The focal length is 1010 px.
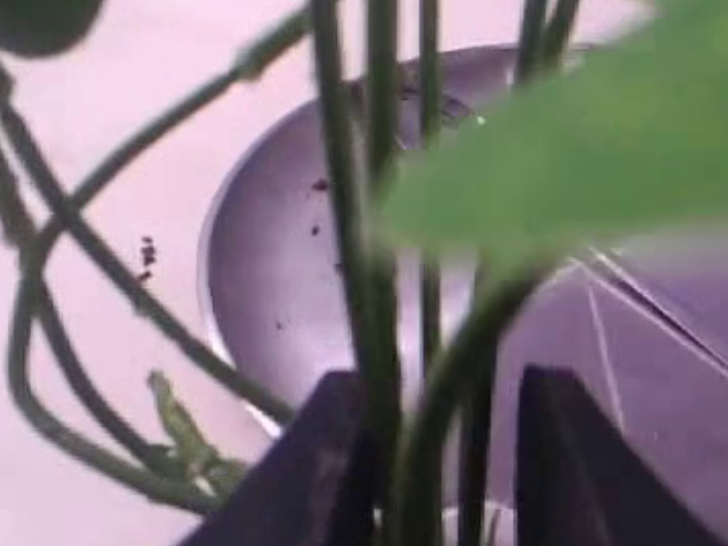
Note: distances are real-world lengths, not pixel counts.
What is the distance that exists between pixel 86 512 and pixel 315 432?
0.197 meters

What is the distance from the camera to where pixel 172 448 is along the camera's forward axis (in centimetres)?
29.5

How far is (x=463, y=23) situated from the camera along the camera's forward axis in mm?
487

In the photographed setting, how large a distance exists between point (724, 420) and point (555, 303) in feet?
0.217

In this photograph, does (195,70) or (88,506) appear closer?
(88,506)

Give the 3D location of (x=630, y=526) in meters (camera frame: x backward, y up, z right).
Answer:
(-0.083, -0.020, 0.022)

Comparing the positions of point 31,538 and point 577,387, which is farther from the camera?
point 31,538

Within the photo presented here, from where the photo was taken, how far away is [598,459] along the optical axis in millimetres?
94

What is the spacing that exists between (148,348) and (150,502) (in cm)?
5.8

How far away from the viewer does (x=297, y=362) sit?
311mm

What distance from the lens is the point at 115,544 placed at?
0.272m

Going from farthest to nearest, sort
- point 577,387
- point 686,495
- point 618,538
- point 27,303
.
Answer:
point 27,303 > point 686,495 > point 577,387 > point 618,538

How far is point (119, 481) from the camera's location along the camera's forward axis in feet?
0.942

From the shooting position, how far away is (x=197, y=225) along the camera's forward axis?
14.59 inches

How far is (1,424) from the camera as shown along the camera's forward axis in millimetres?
305

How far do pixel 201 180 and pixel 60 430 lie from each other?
12.2 cm

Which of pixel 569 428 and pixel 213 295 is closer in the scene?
pixel 569 428

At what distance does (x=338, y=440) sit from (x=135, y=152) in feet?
1.083

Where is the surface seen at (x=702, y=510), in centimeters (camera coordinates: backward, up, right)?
(-26.6, -6.2, 8.9)

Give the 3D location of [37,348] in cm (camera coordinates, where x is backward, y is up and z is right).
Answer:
(-32.7, -2.2, -10.0)

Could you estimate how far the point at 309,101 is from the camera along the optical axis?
0.414m

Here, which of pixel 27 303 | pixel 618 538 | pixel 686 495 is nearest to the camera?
pixel 618 538

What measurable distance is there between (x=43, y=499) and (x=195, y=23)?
279mm
